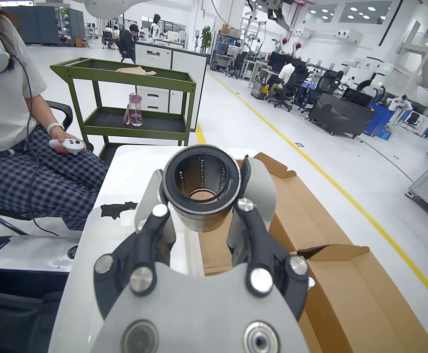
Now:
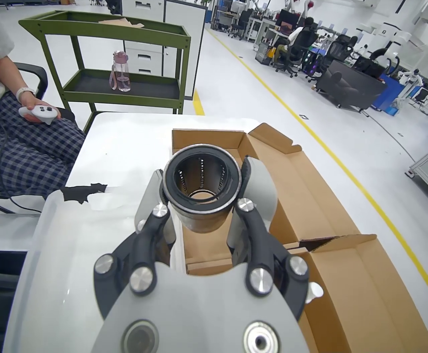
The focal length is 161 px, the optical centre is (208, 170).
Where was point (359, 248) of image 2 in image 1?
[355, 260]
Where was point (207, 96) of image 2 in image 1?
[209, 128]
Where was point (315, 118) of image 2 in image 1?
[310, 145]
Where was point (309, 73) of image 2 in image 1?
[302, 105]
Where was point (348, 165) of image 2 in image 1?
[346, 189]
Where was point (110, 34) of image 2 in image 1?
[128, 80]
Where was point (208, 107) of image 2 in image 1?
[210, 138]
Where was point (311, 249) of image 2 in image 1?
[307, 257]
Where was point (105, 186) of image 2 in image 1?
[136, 204]
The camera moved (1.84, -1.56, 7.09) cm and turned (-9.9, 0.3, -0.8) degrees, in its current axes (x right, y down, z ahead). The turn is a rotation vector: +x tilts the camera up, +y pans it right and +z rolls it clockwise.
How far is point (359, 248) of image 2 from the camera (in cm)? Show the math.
Match in image 1: (355, 260)
Lens distortion: too large to triangulate
Estimated depth ≈ 35.4 cm
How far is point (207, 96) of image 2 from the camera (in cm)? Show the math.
Match in image 1: (209, 128)
Lens distortion: small
Corrected for the turn = (209, 128) rotated by (9.9, -0.3, 0.8) degrees = (209, 97)
Shift in x = 209 − 207 = 2 px, too small to triangulate
Estimated depth ≈ 208.1 cm
